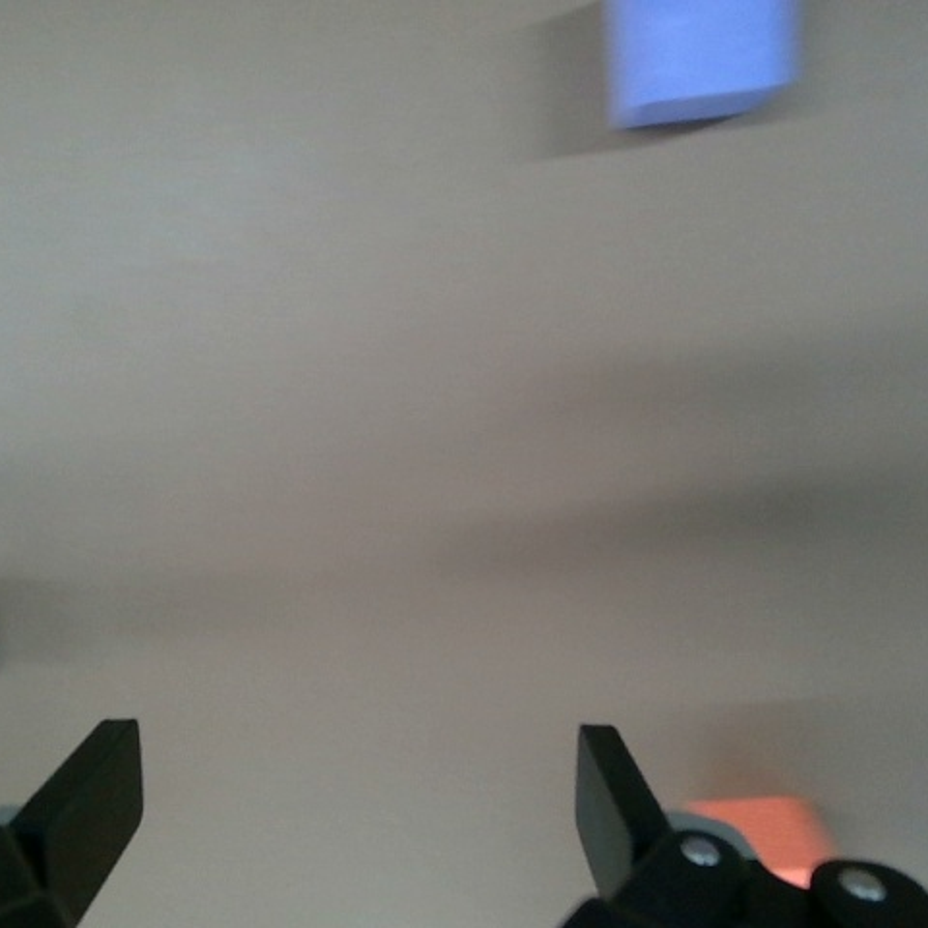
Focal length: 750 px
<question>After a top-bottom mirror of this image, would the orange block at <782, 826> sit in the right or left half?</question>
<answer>Right.</answer>
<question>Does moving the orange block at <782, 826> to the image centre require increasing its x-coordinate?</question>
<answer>No.</answer>
